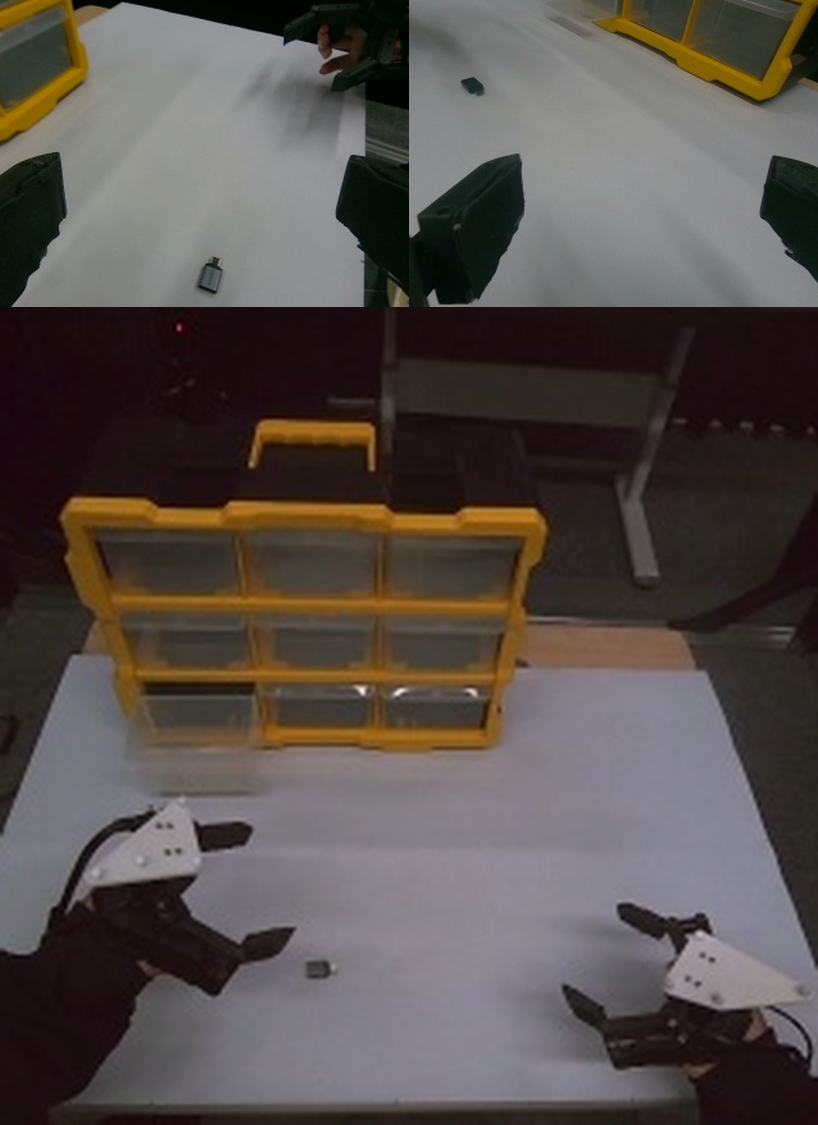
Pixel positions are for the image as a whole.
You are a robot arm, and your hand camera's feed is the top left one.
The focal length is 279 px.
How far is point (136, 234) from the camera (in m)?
0.239
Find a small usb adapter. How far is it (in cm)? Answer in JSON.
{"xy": [210, 276], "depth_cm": 21.3}
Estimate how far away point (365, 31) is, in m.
0.318
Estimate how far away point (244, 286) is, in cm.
21.5
